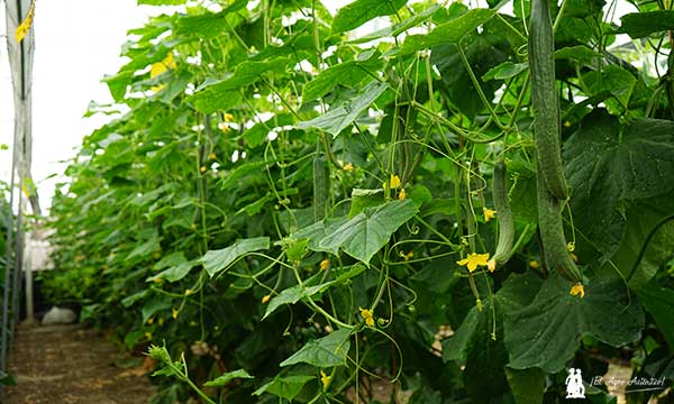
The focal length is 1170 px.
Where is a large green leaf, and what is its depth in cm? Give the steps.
Pixel: (570, 322)
Edge pixels: (506, 343), (636, 304)
Apparent size = sqrt((636 - 506)^2 + (343 - 304)^2) = 136 px
Actual size: about 21.1 cm
Depth = focal length * actual size / apparent size = 1170 * 21.1 / 136 = 181.5 cm
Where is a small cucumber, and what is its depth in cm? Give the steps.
Pixel: (554, 233)
Edge pixels: (537, 173), (568, 279)
Apparent size = sqrt((568 - 537)^2 + (279 - 173)^2) = 110 px
Actual size: about 13.5 cm
Depth = focal length * actual size / apparent size = 1170 * 13.5 / 110 = 143.6 cm
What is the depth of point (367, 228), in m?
1.681
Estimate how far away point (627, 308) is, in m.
1.799
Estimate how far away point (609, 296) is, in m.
1.817
